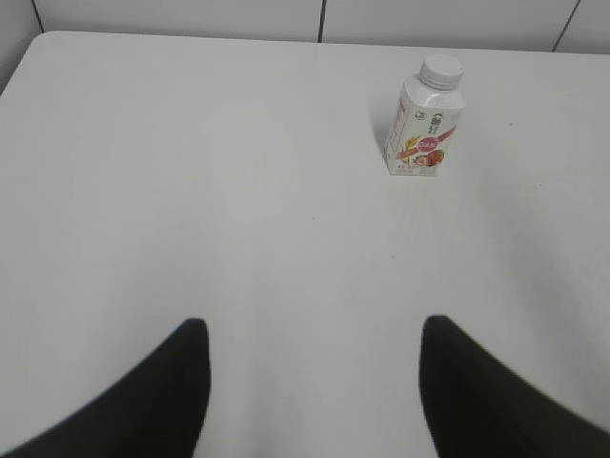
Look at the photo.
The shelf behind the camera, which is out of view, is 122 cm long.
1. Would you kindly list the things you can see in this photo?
I can see a small white bottle with a colorful label on a white surface, and two dark, blurry gripper fingers at the bottom edge.
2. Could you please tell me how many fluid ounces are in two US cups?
There are 16 US fluid ounces in two US cups.
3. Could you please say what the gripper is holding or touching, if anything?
Nothing, as far as I can see.
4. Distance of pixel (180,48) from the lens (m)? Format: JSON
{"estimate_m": 0.605}
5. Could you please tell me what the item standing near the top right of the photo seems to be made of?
It looks like plastic.
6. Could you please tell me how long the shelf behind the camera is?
It is 122 cm long.
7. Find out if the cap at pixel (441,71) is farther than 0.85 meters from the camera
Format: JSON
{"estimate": false}
